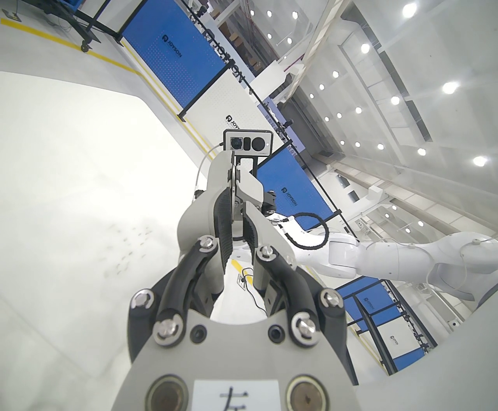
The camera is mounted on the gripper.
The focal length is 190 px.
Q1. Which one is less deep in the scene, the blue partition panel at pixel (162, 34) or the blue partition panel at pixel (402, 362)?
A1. It looks like the blue partition panel at pixel (162, 34) is nearer.

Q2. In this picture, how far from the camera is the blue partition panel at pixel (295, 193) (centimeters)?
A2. Estimated at 313.7 centimetres.

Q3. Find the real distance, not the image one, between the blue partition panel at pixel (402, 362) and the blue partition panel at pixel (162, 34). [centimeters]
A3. 779.0 centimetres or so.

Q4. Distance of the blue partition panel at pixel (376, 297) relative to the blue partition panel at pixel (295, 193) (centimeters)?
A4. 278.6 centimetres or so.

